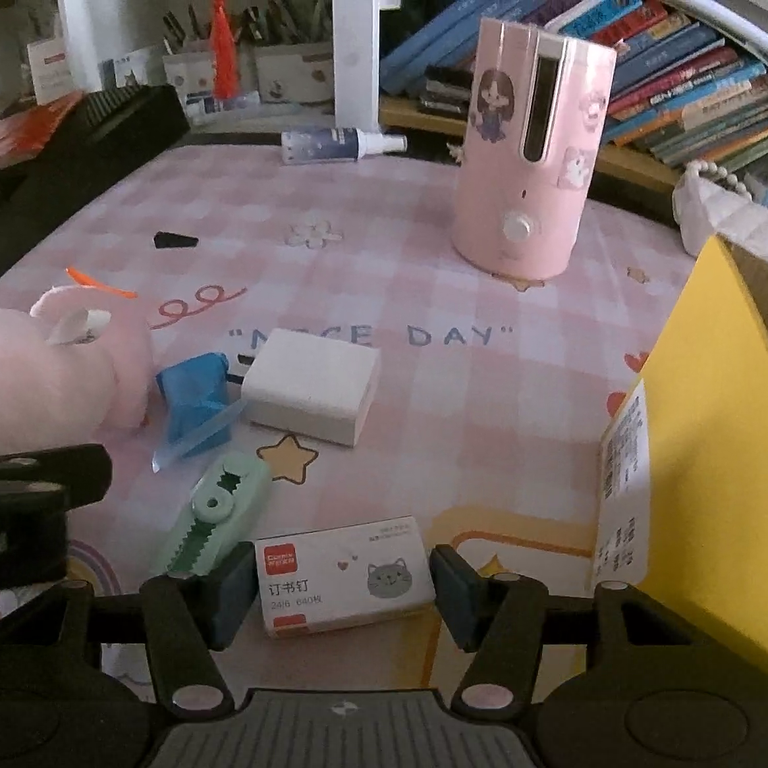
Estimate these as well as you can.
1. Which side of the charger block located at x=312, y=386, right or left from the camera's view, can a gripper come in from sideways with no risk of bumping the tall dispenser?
Left
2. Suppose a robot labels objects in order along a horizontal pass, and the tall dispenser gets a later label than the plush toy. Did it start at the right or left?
Left
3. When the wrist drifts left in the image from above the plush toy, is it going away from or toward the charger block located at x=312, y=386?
Away from
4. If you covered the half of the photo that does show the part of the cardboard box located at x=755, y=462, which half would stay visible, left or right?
Left
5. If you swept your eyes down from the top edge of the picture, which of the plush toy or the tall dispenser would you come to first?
The tall dispenser
